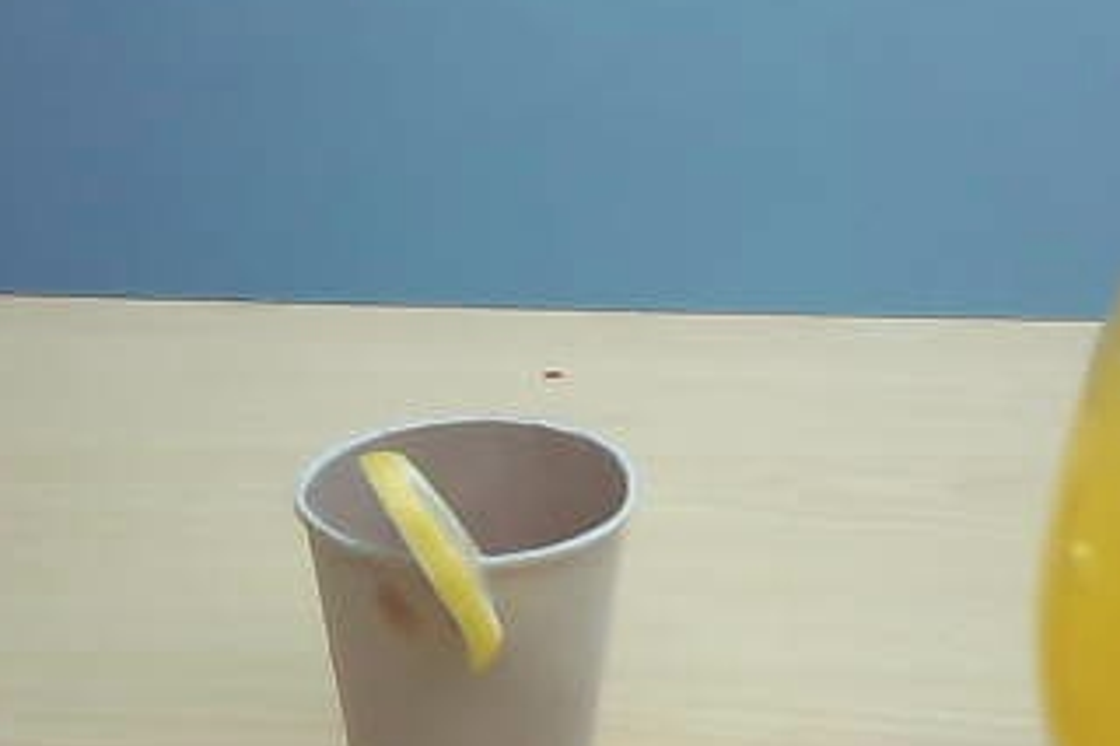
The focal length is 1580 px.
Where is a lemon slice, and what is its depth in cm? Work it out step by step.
Location: (439, 548)
Edge pixels: (387, 453), (499, 655)
Span in pixels = √((499 − 387)² + (655 − 453)²) = 231 px
True span ≈ 4.4 cm
Distance = focal length × true span ÷ span in pixels = 1580 × 4.4 ÷ 231 = 30.1 cm
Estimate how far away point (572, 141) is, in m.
0.710
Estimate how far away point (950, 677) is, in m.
0.456
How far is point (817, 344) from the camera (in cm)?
70.5
